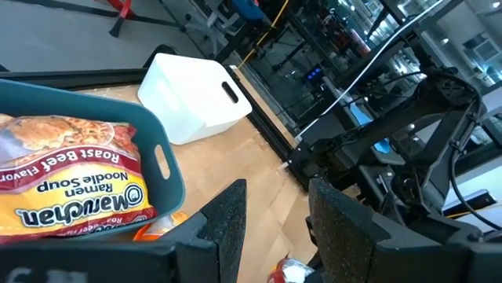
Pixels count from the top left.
From the camera's view, to sweep the packet at <74, 193> away from the gripper, do you sweep to the left? Format: JSON
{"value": "yes"}
When listing objects in order starting from the image's left edge, does the packet at <74, 193> come before or after the gripper? Format: JSON
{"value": "before"}
